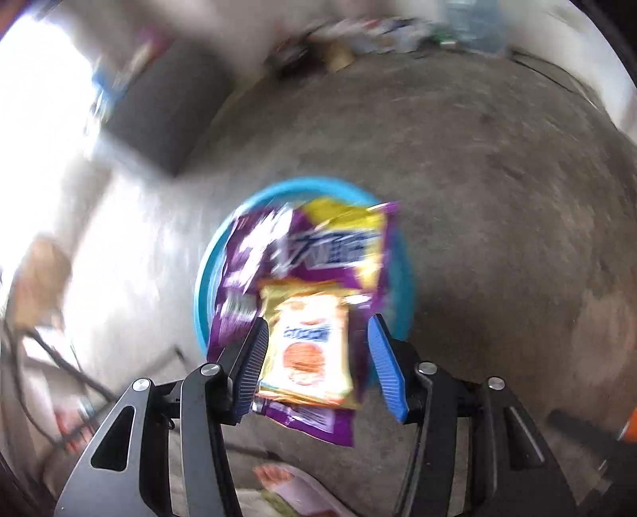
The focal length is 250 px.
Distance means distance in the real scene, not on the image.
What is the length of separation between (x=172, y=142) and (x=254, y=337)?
0.972 m

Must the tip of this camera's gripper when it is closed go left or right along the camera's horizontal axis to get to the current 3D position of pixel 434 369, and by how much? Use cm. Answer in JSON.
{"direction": "right", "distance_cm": 3.9}

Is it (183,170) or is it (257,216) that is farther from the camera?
(183,170)

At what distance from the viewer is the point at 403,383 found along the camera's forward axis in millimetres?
70

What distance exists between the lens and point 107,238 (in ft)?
3.380

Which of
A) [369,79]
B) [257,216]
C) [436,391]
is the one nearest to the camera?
[436,391]

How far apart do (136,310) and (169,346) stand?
258 mm

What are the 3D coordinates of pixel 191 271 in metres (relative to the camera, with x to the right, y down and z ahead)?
(-0.338, 0.024, 0.606)

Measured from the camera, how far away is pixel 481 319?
322mm

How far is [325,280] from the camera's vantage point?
0.210m

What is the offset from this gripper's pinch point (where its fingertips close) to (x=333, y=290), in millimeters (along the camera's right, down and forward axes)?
(14, -14, 74)

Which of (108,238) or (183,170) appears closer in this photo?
(183,170)

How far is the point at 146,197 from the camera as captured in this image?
904 millimetres

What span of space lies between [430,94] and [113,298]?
1.373m

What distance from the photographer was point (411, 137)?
1.538 ft

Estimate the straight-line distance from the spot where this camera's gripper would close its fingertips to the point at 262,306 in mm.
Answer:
109

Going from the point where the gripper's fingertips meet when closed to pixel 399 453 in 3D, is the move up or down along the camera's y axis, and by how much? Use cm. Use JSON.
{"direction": "down", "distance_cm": 28.4}

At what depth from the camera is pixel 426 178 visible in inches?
16.86

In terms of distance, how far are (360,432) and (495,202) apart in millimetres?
481

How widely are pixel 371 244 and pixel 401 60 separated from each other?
0.789 meters

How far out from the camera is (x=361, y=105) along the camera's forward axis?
55.5cm

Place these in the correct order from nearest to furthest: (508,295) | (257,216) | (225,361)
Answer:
(225,361) → (257,216) → (508,295)

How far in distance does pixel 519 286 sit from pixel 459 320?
0.129 meters

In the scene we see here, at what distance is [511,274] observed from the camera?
318 millimetres

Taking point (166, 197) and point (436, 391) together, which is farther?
point (166, 197)

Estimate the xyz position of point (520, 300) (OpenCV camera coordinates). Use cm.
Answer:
(34.2, 6.2, 29.9)

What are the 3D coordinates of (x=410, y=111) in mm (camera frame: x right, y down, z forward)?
(235, -376, 490)
